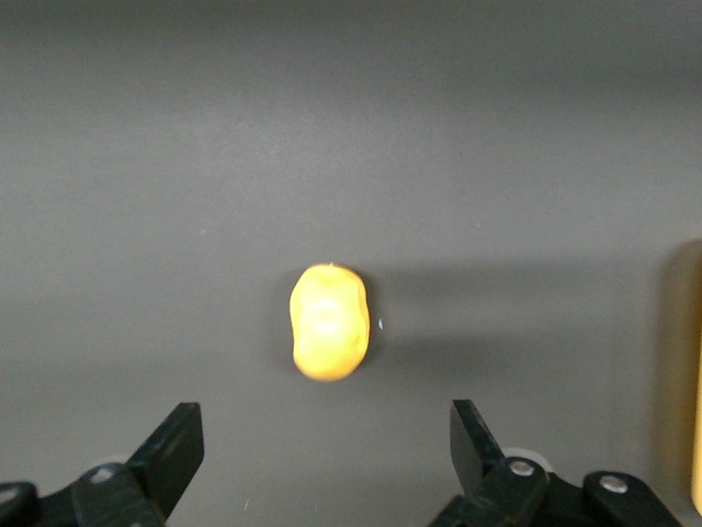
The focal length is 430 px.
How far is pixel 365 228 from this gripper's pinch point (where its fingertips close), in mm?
219

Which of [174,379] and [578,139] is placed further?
[174,379]

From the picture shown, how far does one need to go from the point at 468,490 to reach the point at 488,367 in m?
0.268

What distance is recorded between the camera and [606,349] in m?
0.372

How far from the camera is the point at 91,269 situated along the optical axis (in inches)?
14.47

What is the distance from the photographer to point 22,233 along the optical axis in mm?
364

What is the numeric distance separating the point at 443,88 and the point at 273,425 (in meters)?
0.326

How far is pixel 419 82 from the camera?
0.344m

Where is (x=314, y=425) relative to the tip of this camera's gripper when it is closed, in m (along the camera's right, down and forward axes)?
(-0.026, 0.080, 0.221)

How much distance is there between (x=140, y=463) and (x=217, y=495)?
13.02 inches

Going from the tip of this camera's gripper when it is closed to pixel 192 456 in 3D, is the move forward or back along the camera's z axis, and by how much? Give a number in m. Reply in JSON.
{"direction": "back", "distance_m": 0.022}

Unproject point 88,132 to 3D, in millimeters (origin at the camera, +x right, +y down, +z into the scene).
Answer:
(-222, -113, 352)

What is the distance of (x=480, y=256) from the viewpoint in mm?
362

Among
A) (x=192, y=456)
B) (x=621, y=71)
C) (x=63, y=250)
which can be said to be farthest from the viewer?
(x=63, y=250)

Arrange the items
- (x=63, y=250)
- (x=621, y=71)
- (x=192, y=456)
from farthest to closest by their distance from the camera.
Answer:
1. (x=63, y=250)
2. (x=621, y=71)
3. (x=192, y=456)

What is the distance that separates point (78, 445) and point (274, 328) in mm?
217

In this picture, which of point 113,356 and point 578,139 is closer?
point 578,139

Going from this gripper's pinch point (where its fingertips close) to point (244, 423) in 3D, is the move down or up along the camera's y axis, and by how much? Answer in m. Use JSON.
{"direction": "down", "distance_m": 0.079}

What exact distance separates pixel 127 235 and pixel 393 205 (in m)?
0.229

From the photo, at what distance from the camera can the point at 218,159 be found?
0.354 metres

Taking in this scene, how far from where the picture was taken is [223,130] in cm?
35.0

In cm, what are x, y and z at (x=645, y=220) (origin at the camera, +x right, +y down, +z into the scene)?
(24.6, -4.1, 35.6)

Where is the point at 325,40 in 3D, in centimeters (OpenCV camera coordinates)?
(-2.4, -18.4, 34.0)

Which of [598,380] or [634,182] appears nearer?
[634,182]

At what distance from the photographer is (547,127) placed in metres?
0.347

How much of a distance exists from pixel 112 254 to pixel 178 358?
107mm

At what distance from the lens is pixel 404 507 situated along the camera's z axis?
39.5 cm
